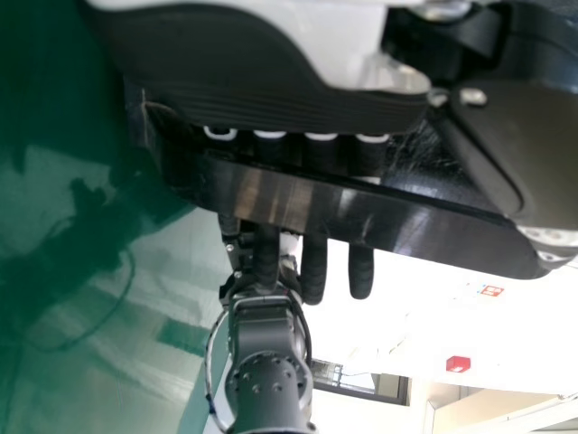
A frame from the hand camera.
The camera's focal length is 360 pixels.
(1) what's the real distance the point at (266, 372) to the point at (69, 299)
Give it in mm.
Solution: 126 millimeters
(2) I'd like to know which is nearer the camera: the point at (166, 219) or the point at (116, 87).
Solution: The point at (116, 87)
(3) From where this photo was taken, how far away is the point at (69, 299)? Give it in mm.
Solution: 170 millimeters
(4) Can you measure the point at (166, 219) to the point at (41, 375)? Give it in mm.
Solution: 149 millimeters
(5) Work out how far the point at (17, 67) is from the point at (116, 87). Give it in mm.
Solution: 66 millimeters
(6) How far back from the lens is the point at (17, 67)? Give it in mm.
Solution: 100 millimeters
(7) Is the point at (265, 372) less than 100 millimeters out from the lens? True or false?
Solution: False
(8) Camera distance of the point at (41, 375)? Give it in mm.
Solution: 151 millimeters
